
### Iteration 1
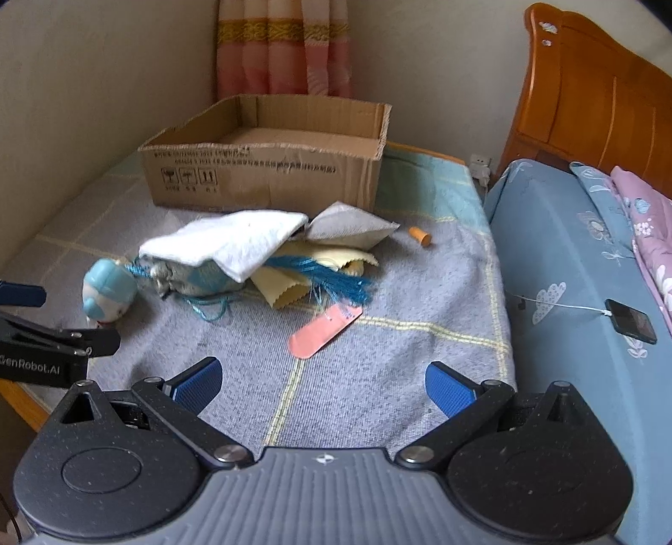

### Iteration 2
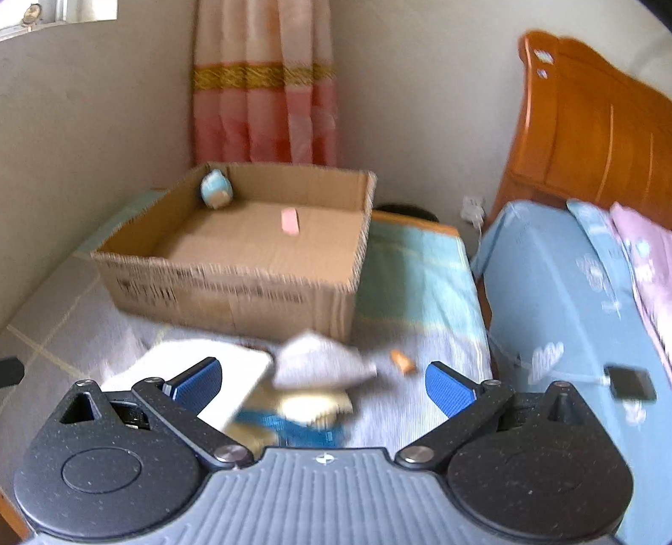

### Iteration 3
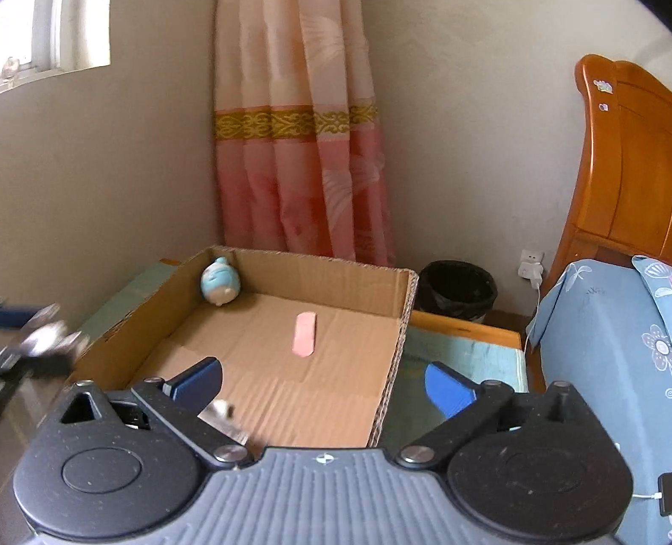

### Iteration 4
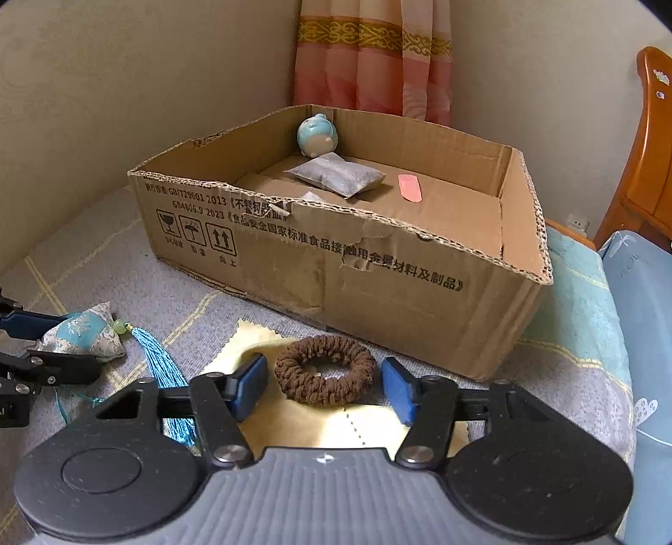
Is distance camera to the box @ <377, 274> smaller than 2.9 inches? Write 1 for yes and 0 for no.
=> 0
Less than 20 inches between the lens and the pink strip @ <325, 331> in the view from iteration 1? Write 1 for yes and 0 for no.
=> 1
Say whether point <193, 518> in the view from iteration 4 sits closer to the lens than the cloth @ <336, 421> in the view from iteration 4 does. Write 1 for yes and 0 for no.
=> 1
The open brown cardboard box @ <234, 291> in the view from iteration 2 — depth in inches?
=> 9 inches
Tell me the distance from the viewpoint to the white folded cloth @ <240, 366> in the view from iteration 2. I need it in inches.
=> 8 inches
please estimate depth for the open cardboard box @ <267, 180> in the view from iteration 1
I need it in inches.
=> 11 inches
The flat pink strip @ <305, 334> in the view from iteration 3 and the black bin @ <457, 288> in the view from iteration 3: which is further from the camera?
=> the black bin
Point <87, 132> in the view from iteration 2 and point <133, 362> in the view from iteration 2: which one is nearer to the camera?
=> point <133, 362> in the view from iteration 2
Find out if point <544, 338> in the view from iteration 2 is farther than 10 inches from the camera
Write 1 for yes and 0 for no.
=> 1
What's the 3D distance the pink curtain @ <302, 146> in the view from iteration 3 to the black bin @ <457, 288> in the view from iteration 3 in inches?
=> 28 inches
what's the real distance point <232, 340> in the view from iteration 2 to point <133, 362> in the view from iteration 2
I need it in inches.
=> 4 inches
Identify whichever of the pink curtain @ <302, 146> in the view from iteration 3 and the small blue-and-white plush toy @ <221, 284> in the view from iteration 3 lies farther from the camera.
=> the pink curtain
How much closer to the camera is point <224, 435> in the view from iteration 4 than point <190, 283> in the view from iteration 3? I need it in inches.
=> 11 inches
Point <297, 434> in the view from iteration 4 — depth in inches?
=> 5 inches
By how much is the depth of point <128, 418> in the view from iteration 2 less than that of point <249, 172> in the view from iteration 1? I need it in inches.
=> 8 inches
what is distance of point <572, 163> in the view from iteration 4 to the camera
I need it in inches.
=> 30 inches
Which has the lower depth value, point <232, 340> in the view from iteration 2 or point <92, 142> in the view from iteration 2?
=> point <232, 340> in the view from iteration 2
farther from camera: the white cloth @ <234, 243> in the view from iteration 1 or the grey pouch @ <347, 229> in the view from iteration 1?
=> the grey pouch
